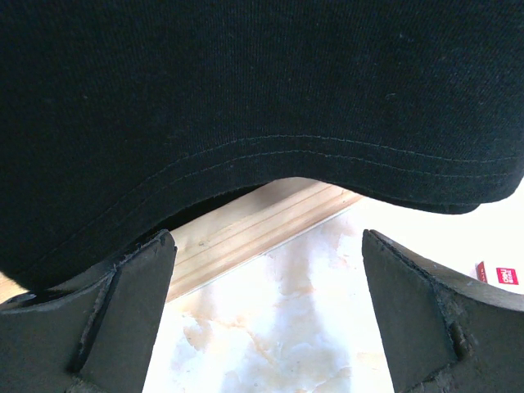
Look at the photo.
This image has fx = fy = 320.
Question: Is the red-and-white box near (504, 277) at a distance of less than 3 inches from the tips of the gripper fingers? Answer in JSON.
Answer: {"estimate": false}

